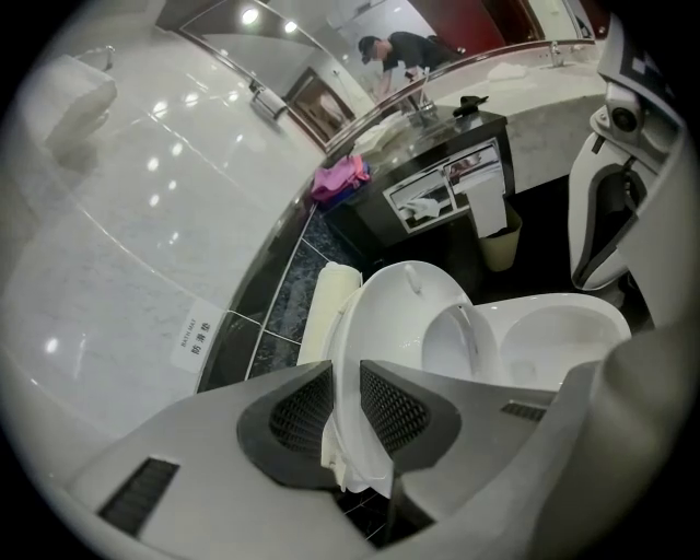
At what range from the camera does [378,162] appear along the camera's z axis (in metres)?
0.440

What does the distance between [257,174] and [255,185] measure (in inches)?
1.48

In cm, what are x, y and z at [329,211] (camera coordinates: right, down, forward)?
(-5.3, -19.5, 46.5)

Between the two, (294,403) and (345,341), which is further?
(345,341)

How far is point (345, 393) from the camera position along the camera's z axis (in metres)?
0.100

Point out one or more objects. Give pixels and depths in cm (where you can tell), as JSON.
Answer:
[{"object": "leaflets", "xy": [428, 206], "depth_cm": 40.4}, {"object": "small white label", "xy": [196, 336]}, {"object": "wall", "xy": [131, 219]}, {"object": "raised toilet seat", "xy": [398, 317]}]

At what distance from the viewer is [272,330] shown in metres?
0.271

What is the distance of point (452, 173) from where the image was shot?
1.050ft

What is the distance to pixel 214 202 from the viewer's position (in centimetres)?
23.7

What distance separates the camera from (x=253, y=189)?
1.017ft

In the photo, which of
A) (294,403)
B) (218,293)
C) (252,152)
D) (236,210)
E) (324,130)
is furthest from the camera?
(324,130)

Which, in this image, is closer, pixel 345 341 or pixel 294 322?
pixel 345 341

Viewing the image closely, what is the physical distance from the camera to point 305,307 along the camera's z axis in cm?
34.4

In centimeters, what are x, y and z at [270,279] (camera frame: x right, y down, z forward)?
(-14.5, 0.3, 29.6)

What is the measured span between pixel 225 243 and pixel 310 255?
0.193m

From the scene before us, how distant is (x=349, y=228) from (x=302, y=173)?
0.758ft

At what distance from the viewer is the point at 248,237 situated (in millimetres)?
282

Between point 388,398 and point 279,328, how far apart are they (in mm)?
254
